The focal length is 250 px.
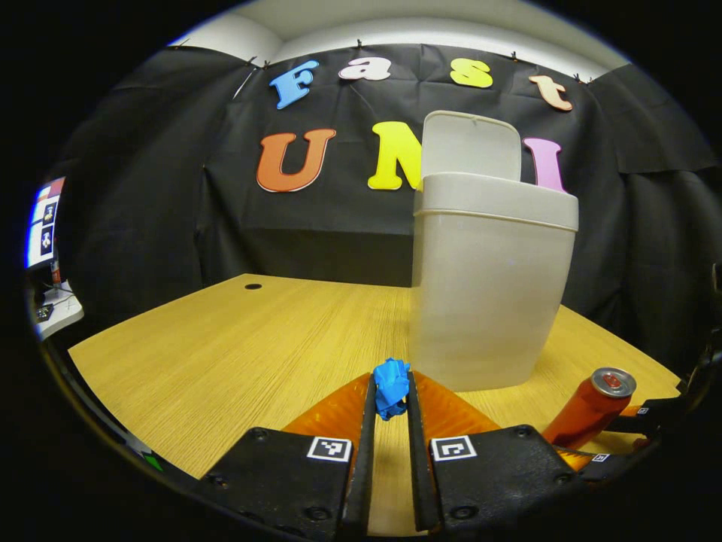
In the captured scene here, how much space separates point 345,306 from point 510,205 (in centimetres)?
42.0

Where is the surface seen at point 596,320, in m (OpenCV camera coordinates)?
(0.923, 0.222, 0.582)

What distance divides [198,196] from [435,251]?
88.9 cm

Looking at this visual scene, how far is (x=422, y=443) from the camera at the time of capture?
2.55 inches

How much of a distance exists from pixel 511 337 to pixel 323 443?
23.4 cm

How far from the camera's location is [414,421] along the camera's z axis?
0.267 ft

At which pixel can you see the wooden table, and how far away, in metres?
(232, 354), 0.305 metres

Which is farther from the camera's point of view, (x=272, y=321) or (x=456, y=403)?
(x=272, y=321)

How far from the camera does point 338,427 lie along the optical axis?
0.262 ft

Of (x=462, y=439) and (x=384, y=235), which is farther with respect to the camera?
(x=384, y=235)

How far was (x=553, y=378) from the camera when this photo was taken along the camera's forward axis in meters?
0.224

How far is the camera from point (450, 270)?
20.8cm

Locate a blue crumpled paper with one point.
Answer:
(392, 385)

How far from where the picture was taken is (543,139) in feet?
1.718

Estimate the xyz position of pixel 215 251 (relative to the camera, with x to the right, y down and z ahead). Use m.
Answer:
(-0.555, -0.084, 0.787)

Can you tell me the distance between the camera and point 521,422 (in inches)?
6.50

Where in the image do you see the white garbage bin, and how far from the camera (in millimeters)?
[491, 293], 205 millimeters

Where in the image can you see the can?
[589, 409]

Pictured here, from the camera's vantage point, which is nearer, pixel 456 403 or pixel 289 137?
pixel 456 403

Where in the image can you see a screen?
[43, 222]

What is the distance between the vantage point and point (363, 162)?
2.200ft

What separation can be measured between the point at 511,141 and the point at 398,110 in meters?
0.509
